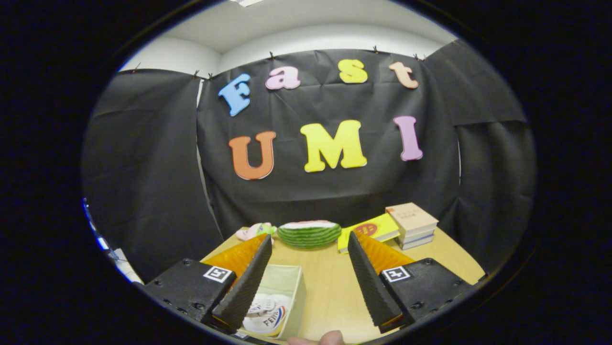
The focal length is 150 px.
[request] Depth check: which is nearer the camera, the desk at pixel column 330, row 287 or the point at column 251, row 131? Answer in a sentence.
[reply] Between the desk at pixel column 330, row 287 and the point at column 251, row 131, the one closer to the camera is the desk at pixel column 330, row 287.
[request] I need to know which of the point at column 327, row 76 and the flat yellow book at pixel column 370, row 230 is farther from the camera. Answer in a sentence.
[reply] Of the point at column 327, row 76 and the flat yellow book at pixel column 370, row 230, the one with the larger depth is the point at column 327, row 76.
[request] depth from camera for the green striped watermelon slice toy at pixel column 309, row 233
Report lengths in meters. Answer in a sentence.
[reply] The green striped watermelon slice toy at pixel column 309, row 233 appears at a camera distance of 0.588 meters.
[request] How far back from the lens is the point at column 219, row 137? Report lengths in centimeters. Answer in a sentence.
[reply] Looking through the camera, the point at column 219, row 137 is about 85.4 centimeters away.
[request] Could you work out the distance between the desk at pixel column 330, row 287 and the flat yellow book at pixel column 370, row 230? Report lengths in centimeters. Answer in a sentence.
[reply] From the desk at pixel column 330, row 287 to the flat yellow book at pixel column 370, row 230 it is 34.4 centimeters.
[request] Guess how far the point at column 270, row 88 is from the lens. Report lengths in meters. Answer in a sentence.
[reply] Relative to the camera, the point at column 270, row 88 sits at a depth of 0.787 meters.
